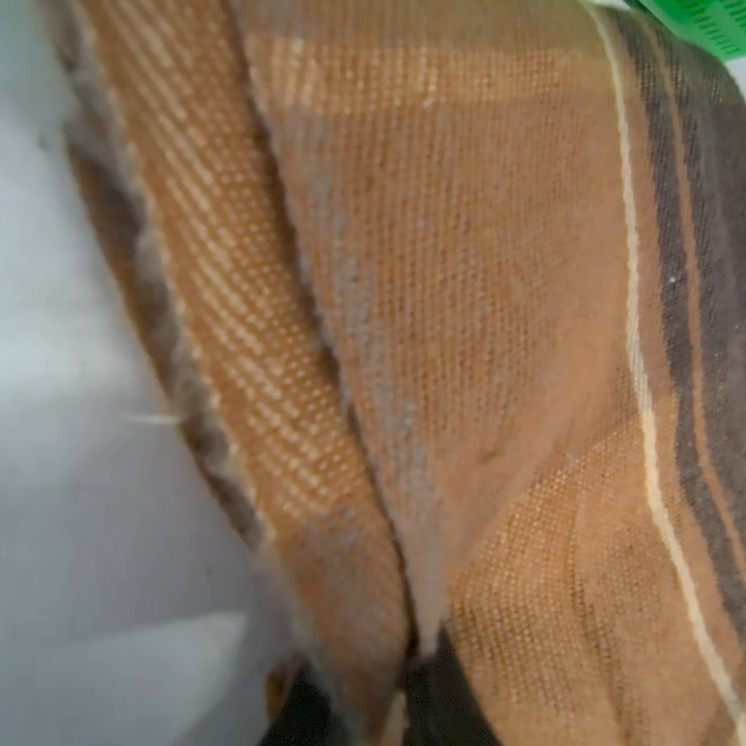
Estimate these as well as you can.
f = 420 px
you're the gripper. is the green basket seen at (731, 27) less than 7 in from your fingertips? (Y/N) N
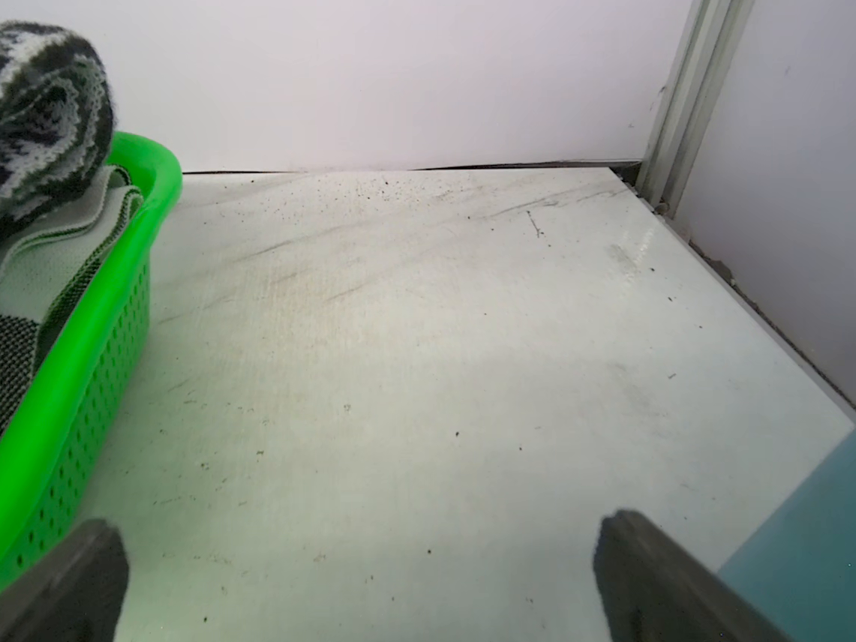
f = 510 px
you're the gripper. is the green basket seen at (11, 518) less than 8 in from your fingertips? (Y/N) Y
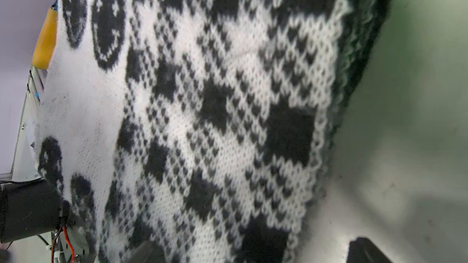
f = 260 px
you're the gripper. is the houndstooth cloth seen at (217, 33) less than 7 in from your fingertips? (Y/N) Y
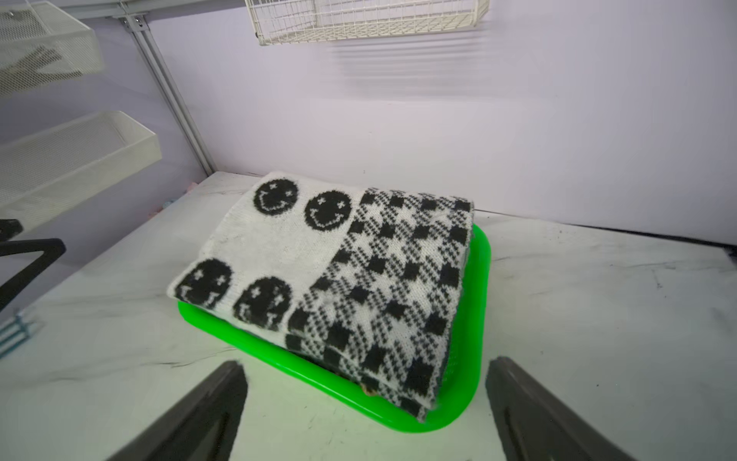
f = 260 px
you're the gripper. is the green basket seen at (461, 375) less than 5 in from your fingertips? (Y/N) N
